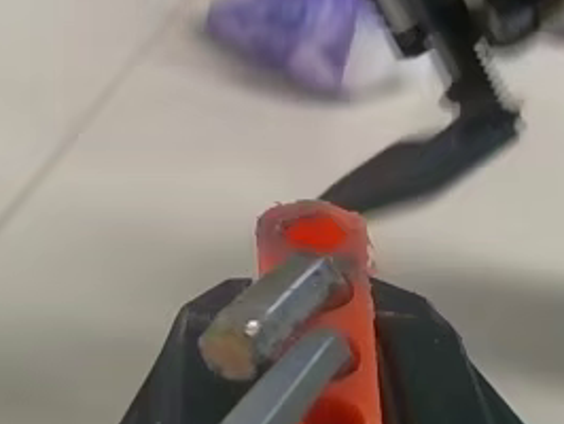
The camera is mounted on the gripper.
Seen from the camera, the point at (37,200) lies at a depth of 37 centimeters.
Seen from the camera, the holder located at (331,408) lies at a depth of 7 centimeters.
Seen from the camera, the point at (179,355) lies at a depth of 7 centimeters.
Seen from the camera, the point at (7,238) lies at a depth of 34 centimeters.
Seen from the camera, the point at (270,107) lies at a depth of 48 centimeters.
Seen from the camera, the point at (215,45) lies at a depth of 55 centimeters.
